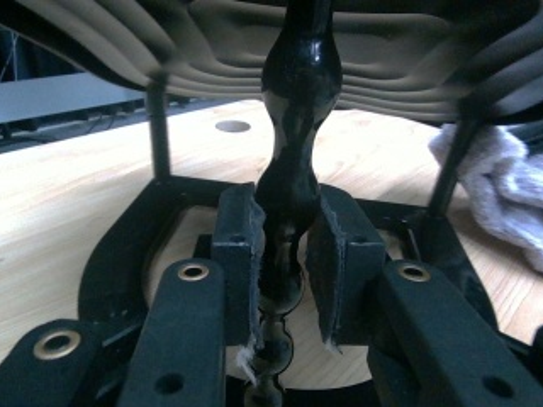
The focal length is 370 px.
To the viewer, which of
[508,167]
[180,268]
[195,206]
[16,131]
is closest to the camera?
[180,268]

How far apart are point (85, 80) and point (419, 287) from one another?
181.9 cm

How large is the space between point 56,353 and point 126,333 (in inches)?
0.51

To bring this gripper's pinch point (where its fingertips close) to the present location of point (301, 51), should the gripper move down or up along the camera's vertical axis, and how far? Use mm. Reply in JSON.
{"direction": "up", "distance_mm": 38}

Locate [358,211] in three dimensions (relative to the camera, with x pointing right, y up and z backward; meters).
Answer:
(0.021, -0.002, -0.092)

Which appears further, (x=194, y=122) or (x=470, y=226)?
(x=194, y=122)

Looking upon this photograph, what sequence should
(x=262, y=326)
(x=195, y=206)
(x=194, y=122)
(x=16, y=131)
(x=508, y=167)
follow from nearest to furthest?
(x=262, y=326), (x=508, y=167), (x=195, y=206), (x=194, y=122), (x=16, y=131)

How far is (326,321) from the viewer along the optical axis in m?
0.086

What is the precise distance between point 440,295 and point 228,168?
0.349 metres

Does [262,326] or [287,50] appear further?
[262,326]

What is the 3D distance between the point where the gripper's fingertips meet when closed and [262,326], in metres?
0.030

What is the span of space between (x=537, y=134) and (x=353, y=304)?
281 millimetres

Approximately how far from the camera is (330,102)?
80 millimetres

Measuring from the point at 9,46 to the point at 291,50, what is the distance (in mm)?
2044

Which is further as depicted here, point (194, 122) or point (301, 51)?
point (194, 122)

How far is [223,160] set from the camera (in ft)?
1.375

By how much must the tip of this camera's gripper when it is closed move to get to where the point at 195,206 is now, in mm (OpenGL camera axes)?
(-71, 5, -215)

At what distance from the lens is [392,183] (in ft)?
1.322

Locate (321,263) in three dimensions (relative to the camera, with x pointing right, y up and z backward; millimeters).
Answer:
(12, -14, -89)

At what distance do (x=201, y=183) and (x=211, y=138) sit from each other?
0.497 feet

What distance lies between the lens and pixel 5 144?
171.7cm

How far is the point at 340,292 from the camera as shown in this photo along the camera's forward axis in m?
0.080

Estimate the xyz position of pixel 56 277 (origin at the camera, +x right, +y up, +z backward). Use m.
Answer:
(-0.147, -0.051, -0.242)

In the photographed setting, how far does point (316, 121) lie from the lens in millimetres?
82

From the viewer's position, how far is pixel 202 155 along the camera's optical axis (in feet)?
1.400

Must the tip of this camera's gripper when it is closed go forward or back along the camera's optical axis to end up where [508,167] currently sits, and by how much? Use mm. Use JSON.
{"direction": "forward", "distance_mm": 169}

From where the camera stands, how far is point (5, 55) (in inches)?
62.79
